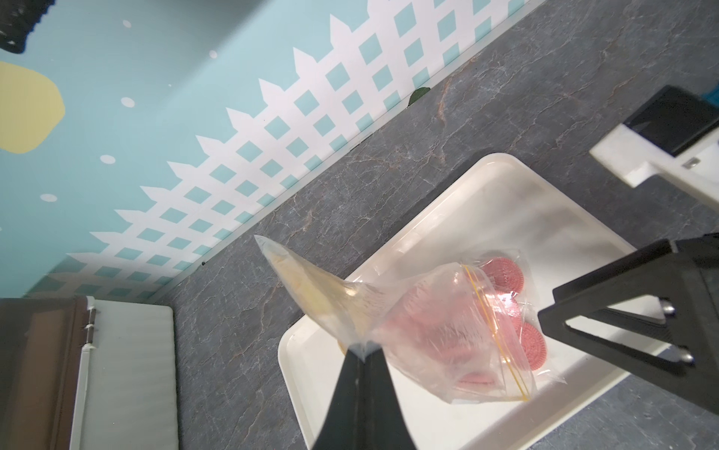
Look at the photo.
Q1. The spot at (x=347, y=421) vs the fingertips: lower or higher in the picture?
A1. lower

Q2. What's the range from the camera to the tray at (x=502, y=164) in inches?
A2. 12.4 inches

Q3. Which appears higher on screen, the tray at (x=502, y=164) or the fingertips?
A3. the tray at (x=502, y=164)

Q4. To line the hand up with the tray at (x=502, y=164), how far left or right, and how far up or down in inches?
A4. 6.9 inches right / 0.1 inches up

